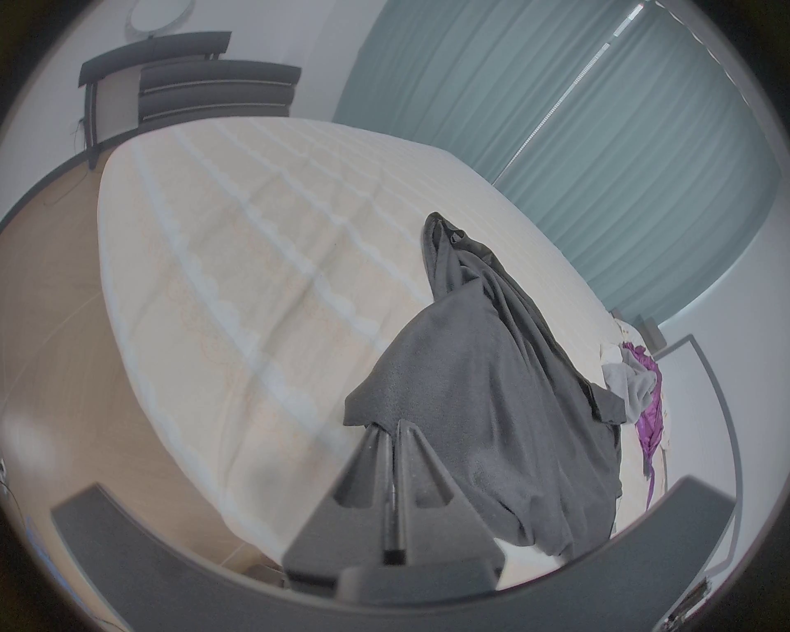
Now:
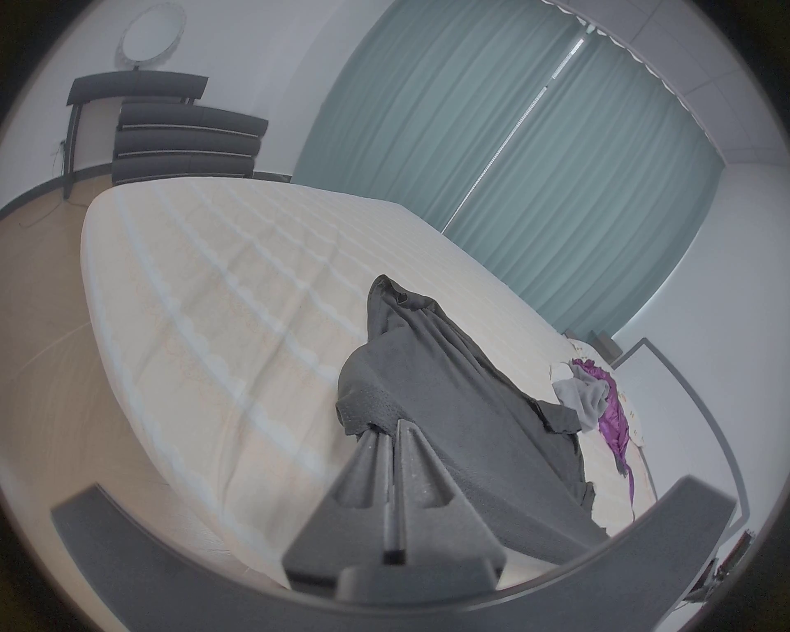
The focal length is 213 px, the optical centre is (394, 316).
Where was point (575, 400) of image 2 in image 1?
[622, 389]
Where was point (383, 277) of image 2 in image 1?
[435, 215]
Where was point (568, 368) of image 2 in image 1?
[618, 351]
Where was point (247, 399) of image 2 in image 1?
[260, 357]
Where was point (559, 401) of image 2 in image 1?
[607, 387]
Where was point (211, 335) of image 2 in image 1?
[222, 276]
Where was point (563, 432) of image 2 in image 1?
[609, 422]
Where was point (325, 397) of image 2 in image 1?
[361, 358]
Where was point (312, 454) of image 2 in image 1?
[339, 432]
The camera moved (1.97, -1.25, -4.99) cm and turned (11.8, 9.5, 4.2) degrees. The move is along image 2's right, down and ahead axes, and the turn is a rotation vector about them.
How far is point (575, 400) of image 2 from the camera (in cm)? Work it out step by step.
Match in image 1: (622, 389)
Lens distortion: too large to triangulate
Estimated depth: about 43.8 cm
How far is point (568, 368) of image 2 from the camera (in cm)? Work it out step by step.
Match in image 1: (618, 351)
Lens distortion: too large to triangulate
Estimated depth: about 55.1 cm
